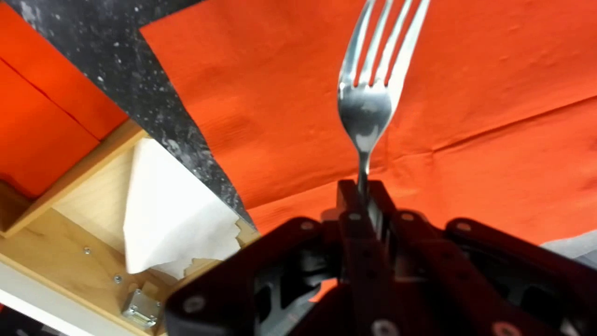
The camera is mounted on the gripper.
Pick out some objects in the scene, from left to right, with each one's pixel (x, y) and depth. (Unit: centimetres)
- orange napkin: [52, 115]; 33.4 cm
- wooden drawer: [69, 239]; 41.3 cm
- white paper napkin: [172, 219]; 42.2 cm
- orange napkin: [494, 123]; 20.3 cm

